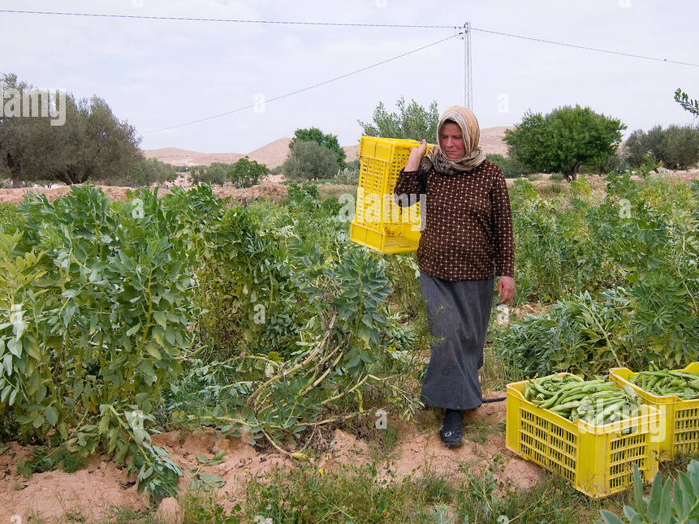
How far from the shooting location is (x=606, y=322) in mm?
4393

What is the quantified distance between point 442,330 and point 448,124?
116 cm

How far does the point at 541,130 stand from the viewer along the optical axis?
35.6 m

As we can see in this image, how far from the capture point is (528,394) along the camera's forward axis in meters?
3.66

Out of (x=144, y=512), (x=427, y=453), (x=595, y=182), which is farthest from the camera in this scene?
(x=595, y=182)

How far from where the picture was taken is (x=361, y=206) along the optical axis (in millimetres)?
4346

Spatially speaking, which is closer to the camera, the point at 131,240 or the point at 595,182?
the point at 131,240

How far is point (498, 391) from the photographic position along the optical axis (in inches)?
180

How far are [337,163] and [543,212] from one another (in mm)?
26022

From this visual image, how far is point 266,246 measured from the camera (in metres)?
4.34

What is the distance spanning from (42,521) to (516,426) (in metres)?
2.34

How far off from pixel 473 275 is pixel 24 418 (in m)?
2.39

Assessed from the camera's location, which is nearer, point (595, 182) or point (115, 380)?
point (115, 380)

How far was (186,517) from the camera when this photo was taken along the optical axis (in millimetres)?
2944

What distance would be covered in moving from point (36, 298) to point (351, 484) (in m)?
1.75

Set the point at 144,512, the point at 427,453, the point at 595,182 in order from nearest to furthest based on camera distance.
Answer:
the point at 144,512
the point at 427,453
the point at 595,182

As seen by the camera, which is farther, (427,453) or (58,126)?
(58,126)

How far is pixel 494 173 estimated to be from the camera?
391 cm

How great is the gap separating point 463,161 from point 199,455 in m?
2.12

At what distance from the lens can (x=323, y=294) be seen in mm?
3811

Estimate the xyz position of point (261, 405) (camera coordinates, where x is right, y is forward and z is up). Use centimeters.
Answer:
(-49, 388, -81)

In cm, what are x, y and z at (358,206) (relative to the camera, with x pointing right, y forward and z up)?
(6, 438, 36)

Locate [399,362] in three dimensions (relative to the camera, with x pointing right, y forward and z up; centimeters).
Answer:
(33, 436, -65)
